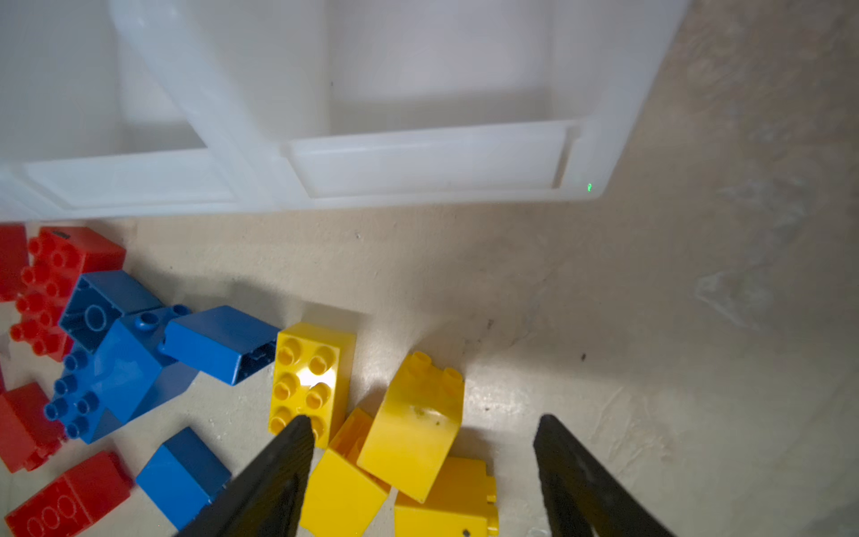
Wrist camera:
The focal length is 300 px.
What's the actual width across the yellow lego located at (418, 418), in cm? Maybe 3.2 cm.
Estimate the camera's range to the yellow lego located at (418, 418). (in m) Somewhere near 0.123 m.
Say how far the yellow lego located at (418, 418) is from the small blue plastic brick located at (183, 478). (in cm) Roughly 14.5 cm in a straight line.
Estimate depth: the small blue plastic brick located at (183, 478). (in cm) I'd say 16.5 cm.
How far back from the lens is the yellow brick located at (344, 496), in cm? It's 13.0 cm away.
